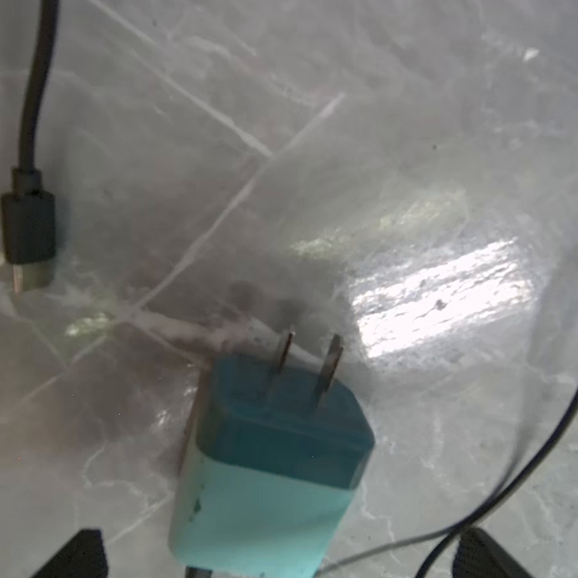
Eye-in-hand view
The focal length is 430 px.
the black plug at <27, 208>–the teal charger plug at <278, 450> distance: 7.2 cm
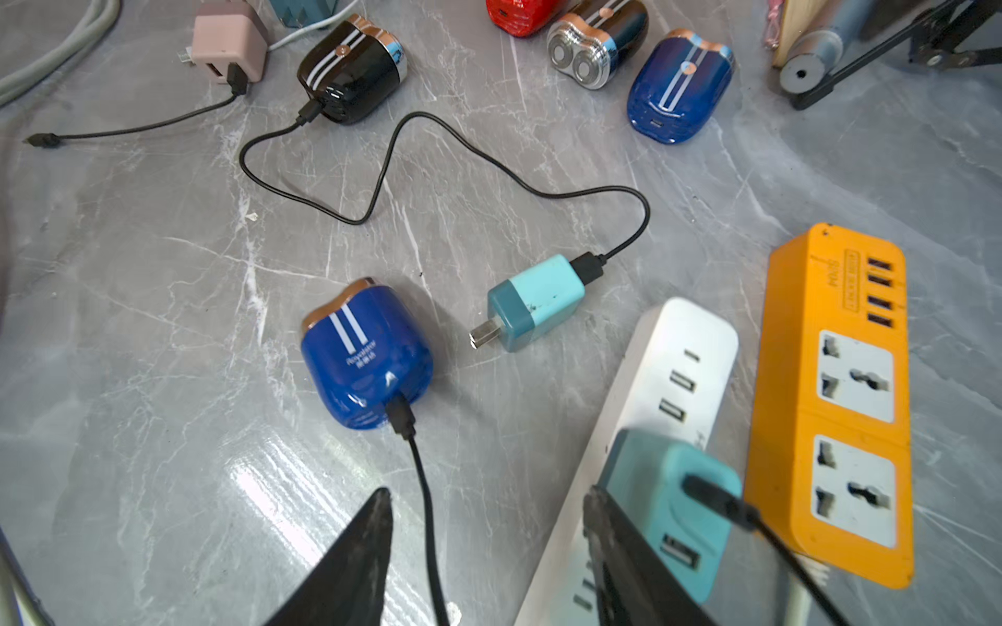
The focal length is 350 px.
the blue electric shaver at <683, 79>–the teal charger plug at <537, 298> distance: 17.9 cm
